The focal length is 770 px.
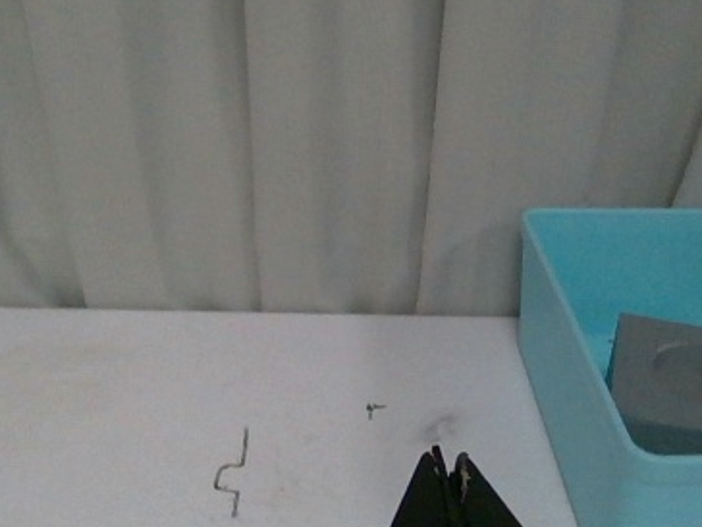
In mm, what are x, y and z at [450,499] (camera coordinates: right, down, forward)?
(11, 27, 86)

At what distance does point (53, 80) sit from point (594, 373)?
1.182 feet

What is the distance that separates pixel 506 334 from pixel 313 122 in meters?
0.213

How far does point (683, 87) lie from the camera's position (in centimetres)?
49.2

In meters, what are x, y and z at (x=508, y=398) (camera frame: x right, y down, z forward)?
(0.104, 0.090, 0.507)

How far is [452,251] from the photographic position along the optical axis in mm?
551

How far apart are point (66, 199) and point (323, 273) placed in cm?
18.6

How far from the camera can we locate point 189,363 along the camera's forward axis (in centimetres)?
54.0

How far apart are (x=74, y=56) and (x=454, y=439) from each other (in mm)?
328

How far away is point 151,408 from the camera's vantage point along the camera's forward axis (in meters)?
0.501

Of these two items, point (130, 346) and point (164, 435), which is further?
point (130, 346)

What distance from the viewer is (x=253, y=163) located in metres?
0.512

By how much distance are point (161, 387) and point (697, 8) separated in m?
0.415

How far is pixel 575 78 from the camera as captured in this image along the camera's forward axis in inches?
18.77

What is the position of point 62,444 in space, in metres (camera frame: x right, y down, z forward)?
(-0.178, 0.112, 0.472)

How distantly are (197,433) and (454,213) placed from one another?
0.224m

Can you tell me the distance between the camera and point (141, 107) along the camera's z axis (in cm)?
49.1

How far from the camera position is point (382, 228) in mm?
546

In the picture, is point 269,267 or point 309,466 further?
point 269,267

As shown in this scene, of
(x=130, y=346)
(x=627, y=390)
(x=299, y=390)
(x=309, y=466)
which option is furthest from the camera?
(x=130, y=346)

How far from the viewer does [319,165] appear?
0.514 metres

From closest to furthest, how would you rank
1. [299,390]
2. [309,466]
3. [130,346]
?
[309,466], [299,390], [130,346]

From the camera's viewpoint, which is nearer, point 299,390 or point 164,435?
point 164,435
